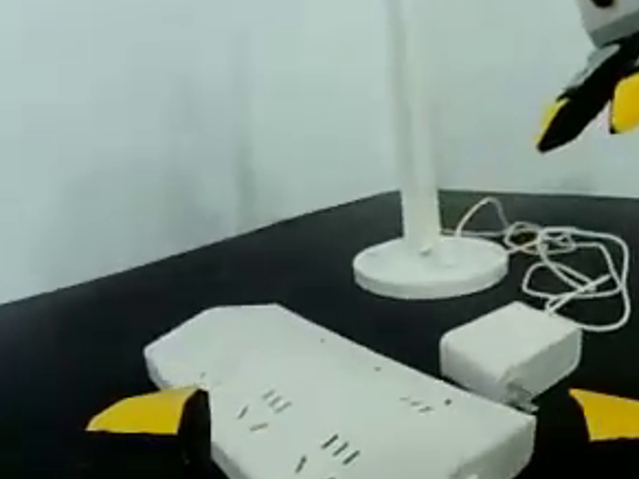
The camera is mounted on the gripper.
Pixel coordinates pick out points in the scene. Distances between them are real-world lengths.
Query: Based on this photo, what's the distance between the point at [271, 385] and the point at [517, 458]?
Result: Around 4 in
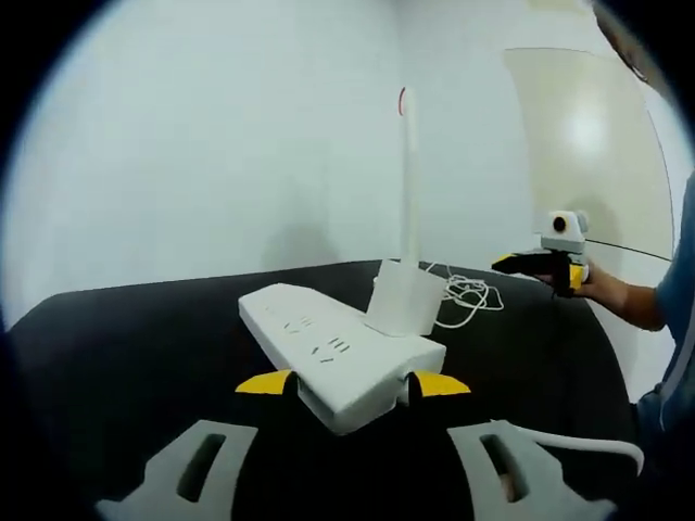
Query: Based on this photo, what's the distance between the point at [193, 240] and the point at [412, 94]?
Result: Around 23 in
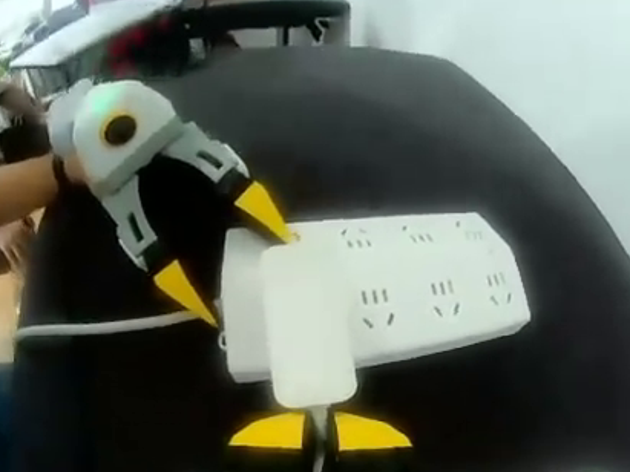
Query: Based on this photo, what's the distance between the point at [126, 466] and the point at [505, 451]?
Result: Around 10 in
